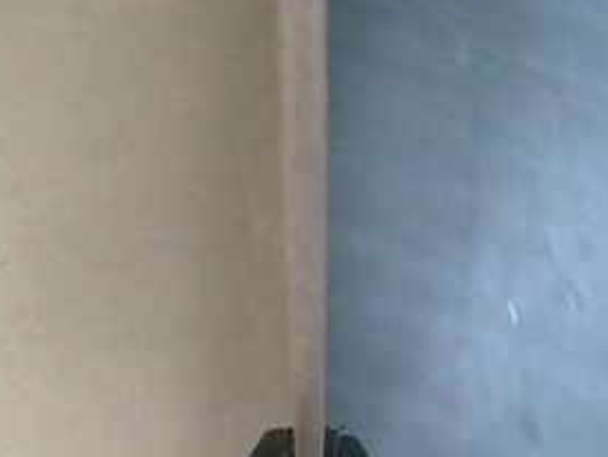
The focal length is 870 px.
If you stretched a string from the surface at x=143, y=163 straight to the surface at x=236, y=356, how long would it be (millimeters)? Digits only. 42
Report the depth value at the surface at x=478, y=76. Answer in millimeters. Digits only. 165
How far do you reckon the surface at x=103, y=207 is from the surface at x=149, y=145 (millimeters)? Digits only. 15
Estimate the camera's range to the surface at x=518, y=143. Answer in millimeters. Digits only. 167
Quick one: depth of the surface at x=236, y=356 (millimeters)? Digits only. 176
